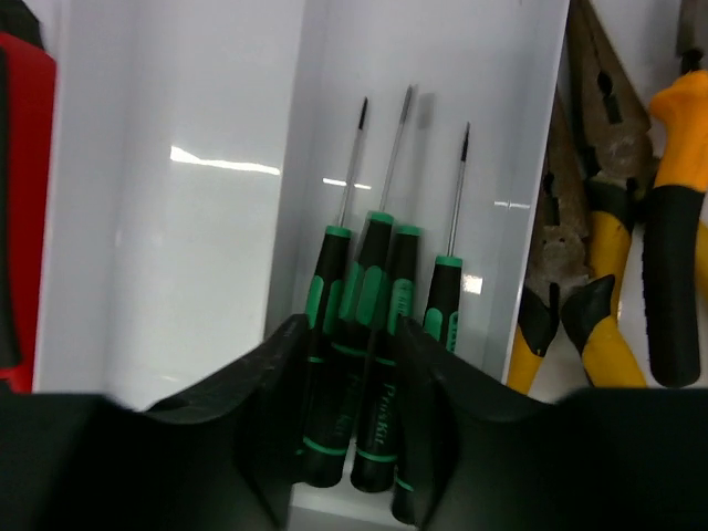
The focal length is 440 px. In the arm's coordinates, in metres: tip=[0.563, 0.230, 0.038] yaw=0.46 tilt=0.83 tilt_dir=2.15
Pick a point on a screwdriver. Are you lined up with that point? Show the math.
Screwdriver: at (340, 382)
Where the gripper would land if lowered straight down: (352, 322)
Error right in the image ≈ -0.004 m
Error up in the image ≈ -0.020 m
Image right, in the arm's axes = (cos(yaw), sin(yaw)) = (cos(0.46), sin(0.46)) = (0.896, 0.444)
Image up, in the arm's axes = (-sin(yaw), cos(yaw)) = (-0.444, 0.896)
Move = error right × image right + error up × image up = -0.004 × (0.896, 0.444) + (-0.020) × (-0.444, 0.896) = (0.005, -0.020) m
New position = tip + move = (0.563, 0.230) + (0.005, -0.020) = (0.568, 0.210) m
Distance to move = √(0.005² + (-0.020)²) = 0.021 m
Lined up (within 0.02 m)? 0.021 ≥ 0.02, so no
